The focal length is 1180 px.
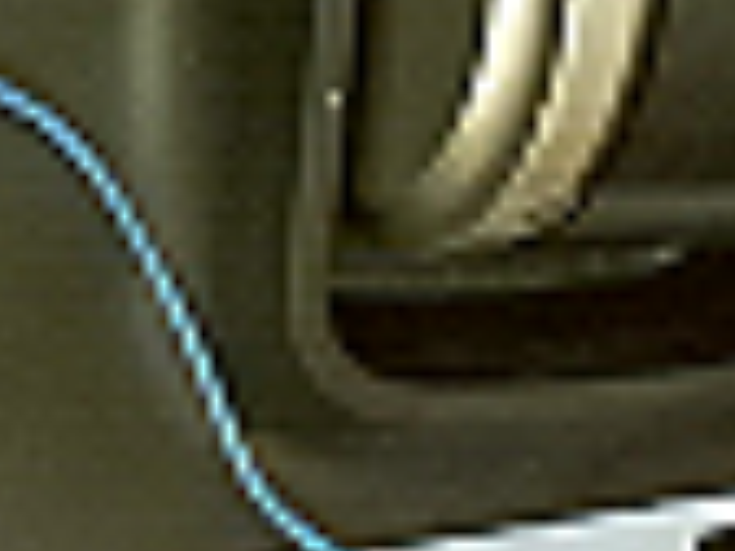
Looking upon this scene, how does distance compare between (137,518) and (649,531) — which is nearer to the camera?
(137,518)

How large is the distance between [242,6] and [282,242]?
5.6cm

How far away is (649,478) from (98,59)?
0.727 feet

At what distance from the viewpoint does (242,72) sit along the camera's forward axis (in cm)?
27.6

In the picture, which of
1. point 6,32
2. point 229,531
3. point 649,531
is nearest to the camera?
point 6,32

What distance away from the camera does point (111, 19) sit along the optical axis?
0.273m

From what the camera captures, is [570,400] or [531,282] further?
[531,282]

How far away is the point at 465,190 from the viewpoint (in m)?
0.249

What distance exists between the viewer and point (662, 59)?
0.236 m

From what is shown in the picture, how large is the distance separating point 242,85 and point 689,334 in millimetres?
172

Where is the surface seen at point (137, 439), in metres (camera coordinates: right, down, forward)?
(-0.058, 0.041, 0.294)

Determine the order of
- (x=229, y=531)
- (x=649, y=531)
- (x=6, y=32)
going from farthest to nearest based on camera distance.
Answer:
1. (x=649, y=531)
2. (x=229, y=531)
3. (x=6, y=32)

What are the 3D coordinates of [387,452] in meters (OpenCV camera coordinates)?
(0.005, 0.049, 0.330)

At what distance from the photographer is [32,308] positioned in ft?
0.899

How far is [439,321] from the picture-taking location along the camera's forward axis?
0.349 m

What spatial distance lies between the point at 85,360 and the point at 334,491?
0.269 ft

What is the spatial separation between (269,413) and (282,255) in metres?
0.050

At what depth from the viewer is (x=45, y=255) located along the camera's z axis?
0.896ft

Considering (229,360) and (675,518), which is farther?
(675,518)

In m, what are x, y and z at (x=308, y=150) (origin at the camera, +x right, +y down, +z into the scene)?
(-0.014, -0.029, 0.268)

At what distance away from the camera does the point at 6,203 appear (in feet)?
0.872

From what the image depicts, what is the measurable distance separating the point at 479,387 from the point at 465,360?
1.5cm

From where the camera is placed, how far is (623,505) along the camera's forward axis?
0.381 metres
